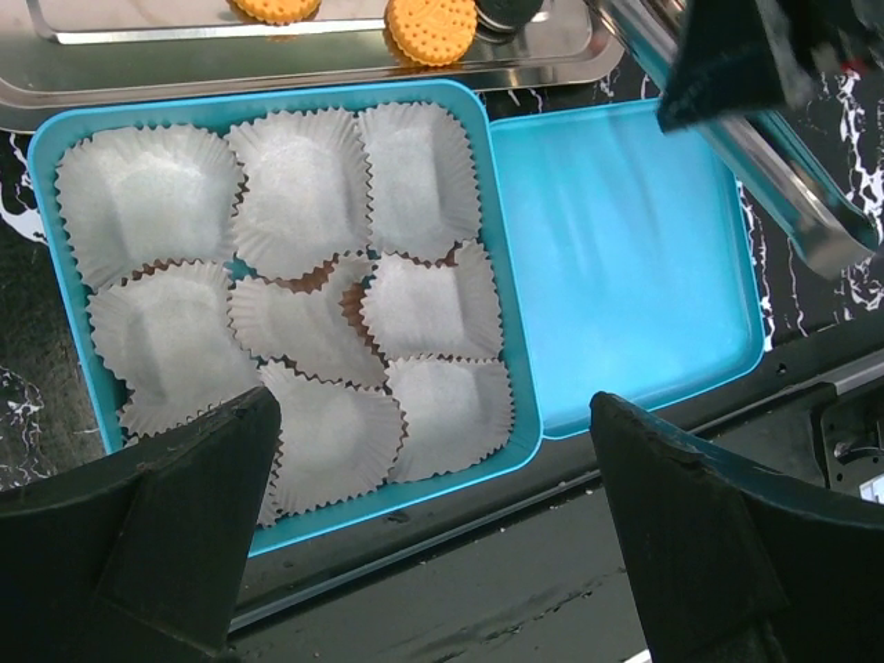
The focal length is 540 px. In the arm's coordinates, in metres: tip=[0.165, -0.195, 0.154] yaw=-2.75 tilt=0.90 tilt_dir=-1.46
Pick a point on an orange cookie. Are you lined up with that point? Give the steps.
Orange cookie: pixel (434, 31)
Where the gripper would land if lowered straight down: (358, 372)
Offset right in the image ~ 0.041 m
Offset up in the image ~ 0.178 m
Image right, in the arm's axes = (cos(yaw), sin(yaw)) = (cos(-2.75), sin(-2.75)) = (-0.924, -0.382)
Image up, in the arm's axes = (-sin(yaw), cos(yaw)) = (0.382, -0.924)
Move = offset right * image right + offset up * image up = 0.041 * (-0.924, -0.382) + 0.178 * (0.382, -0.924) = (0.030, -0.180) m
New position = tip + move = (0.165, -0.195) + (0.030, -0.180) = (0.195, -0.375) m
Length of the move = sqrt(0.030**2 + (-0.180)**2) = 0.182 m
Lined up (within 0.02 m)? 0.182 >= 0.02, so no
